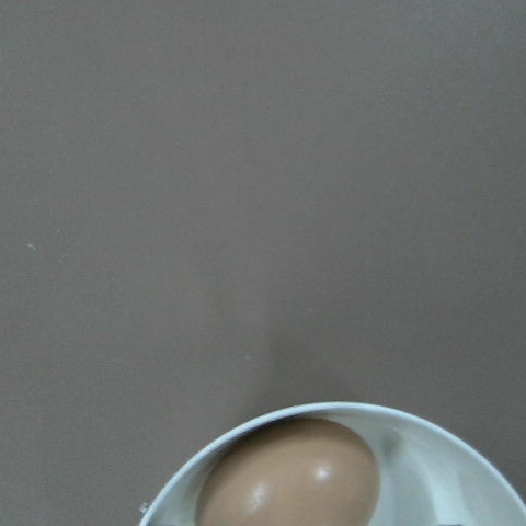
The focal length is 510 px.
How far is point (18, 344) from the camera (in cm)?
18.9
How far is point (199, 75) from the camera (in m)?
0.20
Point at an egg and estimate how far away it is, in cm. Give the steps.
Position in the image: (302, 471)
Edge pixels: (212, 472), (378, 472)
Size in pixels = 378 - 212 = 166 px
True size ≈ 5.3 cm
Distance from the camera = focal length × true size / size in pixels = 510 × 5.3 / 166 = 16.3 cm
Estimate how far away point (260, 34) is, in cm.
20.2
